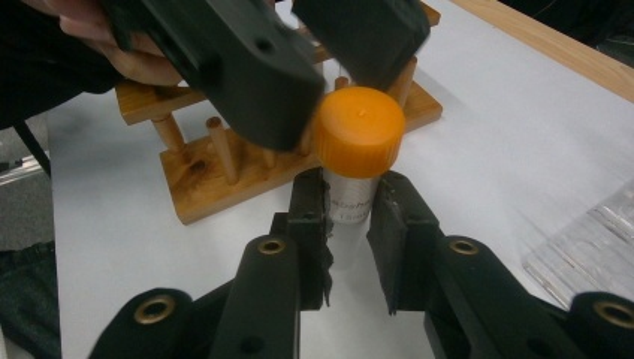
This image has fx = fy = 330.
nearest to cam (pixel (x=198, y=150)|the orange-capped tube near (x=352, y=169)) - The orange-capped tube near (x=352, y=169).
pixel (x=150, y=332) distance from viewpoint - 50 mm.
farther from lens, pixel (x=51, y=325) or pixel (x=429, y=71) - Pixel (x=429, y=71).
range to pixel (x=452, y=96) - 322 mm.
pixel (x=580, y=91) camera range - 323 mm.
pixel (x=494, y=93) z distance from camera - 324 mm.
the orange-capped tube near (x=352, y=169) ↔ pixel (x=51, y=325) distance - 305 mm.
